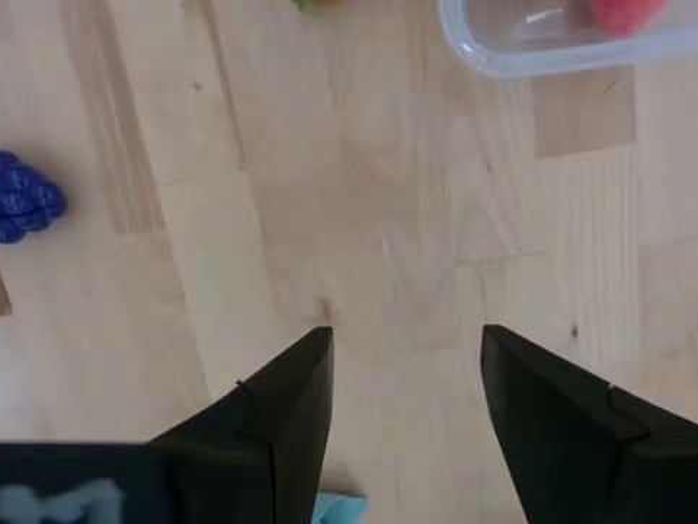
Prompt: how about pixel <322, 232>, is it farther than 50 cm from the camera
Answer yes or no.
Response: no

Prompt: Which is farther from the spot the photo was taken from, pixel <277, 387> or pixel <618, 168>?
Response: pixel <618, 168>

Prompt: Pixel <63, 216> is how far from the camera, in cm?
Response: 24.0 cm

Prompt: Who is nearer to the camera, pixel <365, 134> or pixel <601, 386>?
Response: pixel <601, 386>

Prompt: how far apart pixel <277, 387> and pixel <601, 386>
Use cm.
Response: 5.1 cm

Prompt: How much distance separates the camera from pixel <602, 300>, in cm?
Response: 23.8 cm

